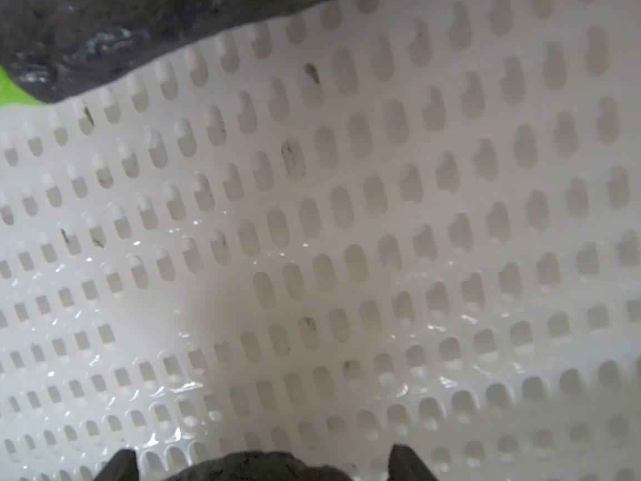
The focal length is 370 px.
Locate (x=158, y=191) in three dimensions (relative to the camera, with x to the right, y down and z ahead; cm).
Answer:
(-4.9, -1.4, 10.7)

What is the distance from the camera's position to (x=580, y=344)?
112 millimetres

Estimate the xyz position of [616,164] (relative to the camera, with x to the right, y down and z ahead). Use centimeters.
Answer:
(7.0, -1.7, 10.4)

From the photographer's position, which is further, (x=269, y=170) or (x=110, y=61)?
(x=269, y=170)

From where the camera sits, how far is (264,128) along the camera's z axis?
103mm

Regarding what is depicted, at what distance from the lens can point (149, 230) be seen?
109 millimetres

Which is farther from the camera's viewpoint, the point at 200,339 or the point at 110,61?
the point at 200,339

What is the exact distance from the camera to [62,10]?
7.2cm

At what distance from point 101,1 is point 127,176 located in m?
0.046

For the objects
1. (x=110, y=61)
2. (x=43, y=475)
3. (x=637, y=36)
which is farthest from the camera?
(x=43, y=475)

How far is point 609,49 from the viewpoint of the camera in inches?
3.91

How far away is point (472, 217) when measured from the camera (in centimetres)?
10.7

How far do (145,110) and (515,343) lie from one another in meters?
0.122

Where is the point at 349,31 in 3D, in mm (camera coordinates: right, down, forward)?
(6, -49, 99)

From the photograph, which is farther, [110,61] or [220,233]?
[220,233]

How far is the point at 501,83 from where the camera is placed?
10.1cm

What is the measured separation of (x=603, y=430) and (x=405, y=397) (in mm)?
54

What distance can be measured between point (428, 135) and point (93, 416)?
140mm

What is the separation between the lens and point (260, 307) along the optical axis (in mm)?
113

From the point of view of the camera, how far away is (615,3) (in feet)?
0.320

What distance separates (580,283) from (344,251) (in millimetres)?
61

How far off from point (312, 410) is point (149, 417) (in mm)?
57

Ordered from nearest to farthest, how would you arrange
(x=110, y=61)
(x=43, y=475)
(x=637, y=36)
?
(x=110, y=61) < (x=637, y=36) < (x=43, y=475)
